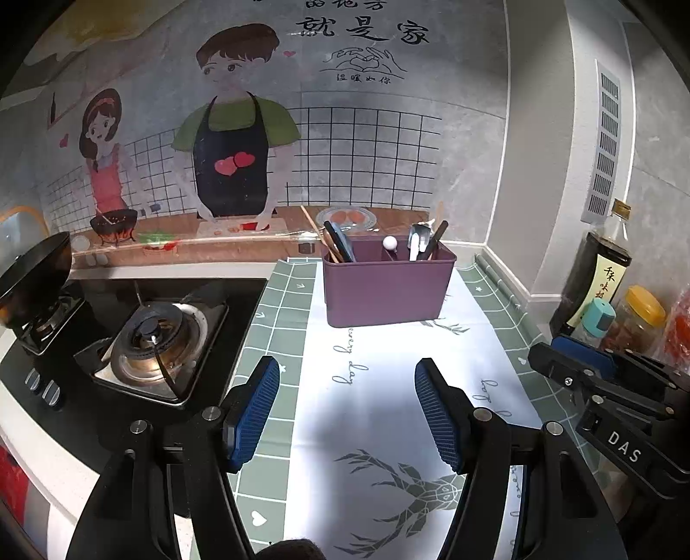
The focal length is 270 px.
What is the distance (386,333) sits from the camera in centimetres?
38.2

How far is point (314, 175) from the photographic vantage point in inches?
18.16

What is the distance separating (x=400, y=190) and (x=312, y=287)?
251mm

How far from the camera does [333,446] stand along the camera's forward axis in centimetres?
23.7

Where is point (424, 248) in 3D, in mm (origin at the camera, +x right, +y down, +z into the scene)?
(123, -67, 401)

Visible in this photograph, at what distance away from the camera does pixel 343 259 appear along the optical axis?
37.8cm

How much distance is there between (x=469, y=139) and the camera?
411 mm

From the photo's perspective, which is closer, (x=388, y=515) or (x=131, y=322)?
(x=388, y=515)

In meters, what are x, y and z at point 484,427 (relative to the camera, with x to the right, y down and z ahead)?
(0.043, 0.042, 0.066)

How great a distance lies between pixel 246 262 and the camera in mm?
543

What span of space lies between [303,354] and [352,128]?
1.272 ft

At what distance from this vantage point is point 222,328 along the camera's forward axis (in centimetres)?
36.7

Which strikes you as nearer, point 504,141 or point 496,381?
point 496,381

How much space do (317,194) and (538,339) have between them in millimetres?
468

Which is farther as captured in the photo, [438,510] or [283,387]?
[283,387]

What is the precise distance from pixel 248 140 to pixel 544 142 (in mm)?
525

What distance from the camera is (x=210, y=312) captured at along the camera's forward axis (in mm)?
384
